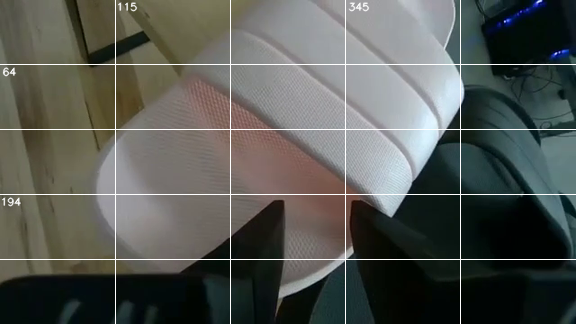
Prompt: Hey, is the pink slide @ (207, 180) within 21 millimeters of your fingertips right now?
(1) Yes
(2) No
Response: (2)

